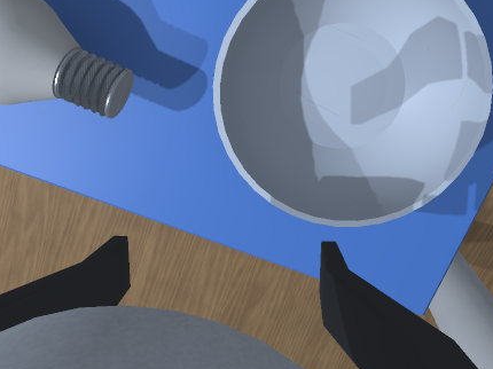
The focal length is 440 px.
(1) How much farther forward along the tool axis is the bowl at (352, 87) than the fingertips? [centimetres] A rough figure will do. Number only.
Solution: 9
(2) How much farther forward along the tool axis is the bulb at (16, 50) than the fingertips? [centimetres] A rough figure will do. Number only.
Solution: 5
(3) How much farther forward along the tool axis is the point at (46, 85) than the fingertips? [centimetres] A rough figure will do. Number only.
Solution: 6
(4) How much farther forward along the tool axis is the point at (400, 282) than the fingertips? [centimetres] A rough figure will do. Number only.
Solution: 10
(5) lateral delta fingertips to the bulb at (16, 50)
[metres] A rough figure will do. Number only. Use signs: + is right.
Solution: -0.09
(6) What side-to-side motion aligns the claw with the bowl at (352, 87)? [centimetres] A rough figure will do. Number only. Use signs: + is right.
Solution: 5
